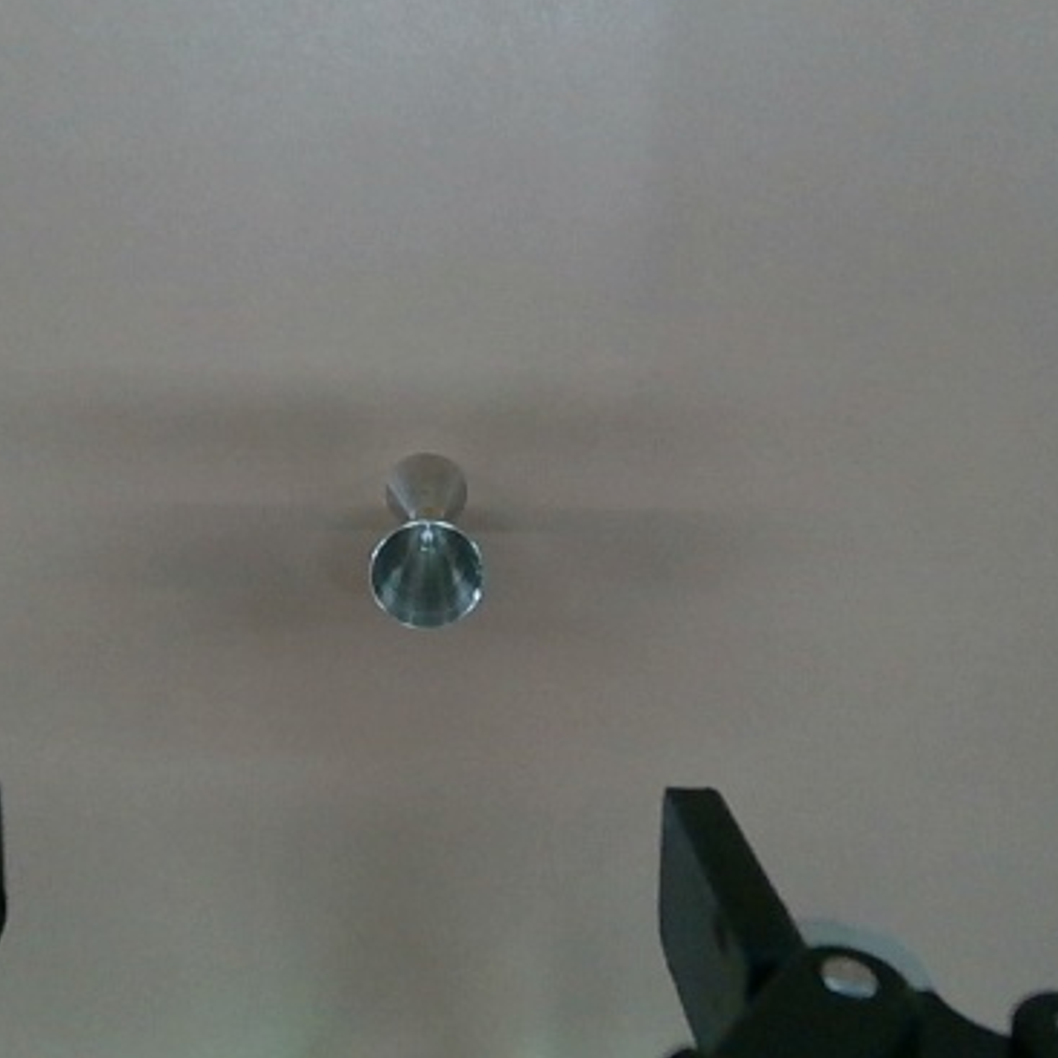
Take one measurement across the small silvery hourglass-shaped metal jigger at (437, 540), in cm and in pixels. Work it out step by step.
True size ≈ 3.7 cm
Opposite edges: (381, 540), (471, 540)
Size in pixels = 471 − 381 = 90 px
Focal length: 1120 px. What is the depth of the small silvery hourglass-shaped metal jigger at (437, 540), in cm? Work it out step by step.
Depth = focal length × true size ÷ size in pixels = 1120 × 3.7 ÷ 90 = 46.0 cm
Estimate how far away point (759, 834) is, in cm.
62.1
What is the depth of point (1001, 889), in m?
0.629
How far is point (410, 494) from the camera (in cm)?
54.9
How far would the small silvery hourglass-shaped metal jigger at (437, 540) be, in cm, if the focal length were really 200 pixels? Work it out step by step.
Depth = focal length × true size ÷ size in pixels = 200 × 3.7 ÷ 90 = 8.2 cm
